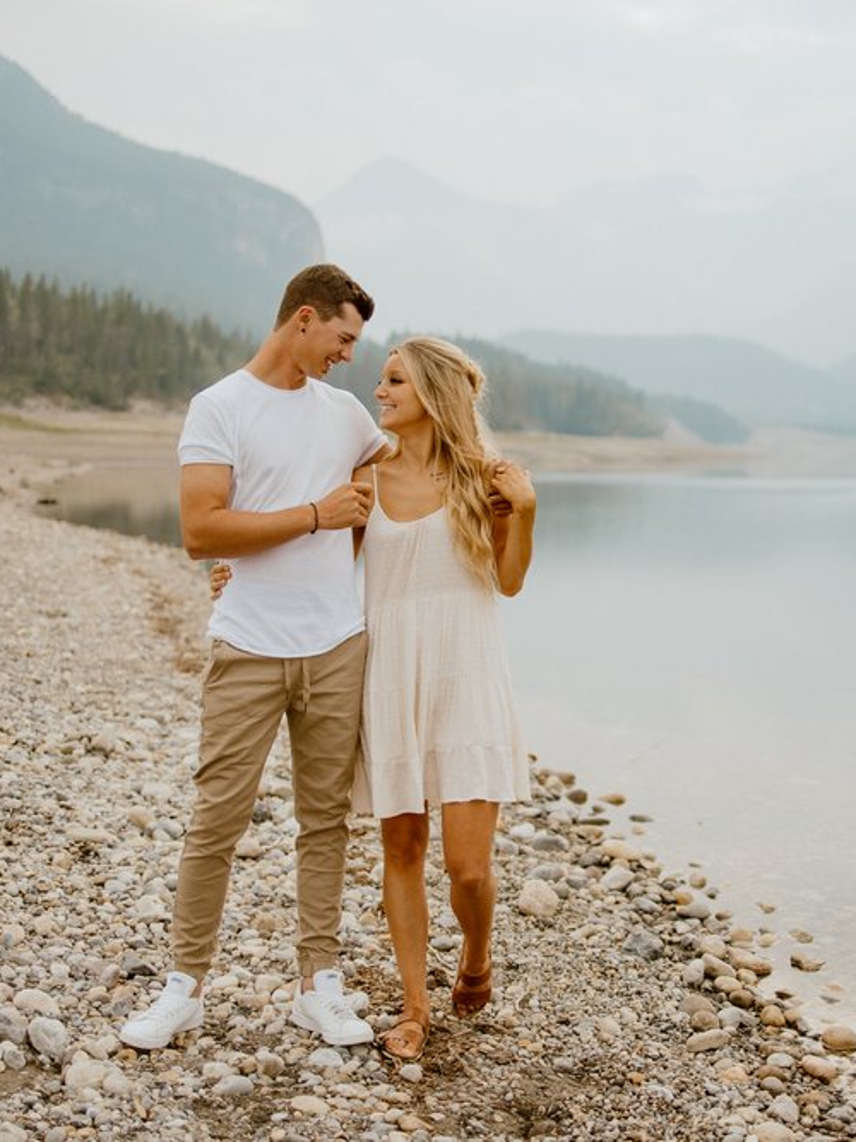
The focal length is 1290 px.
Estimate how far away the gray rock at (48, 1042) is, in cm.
497.3
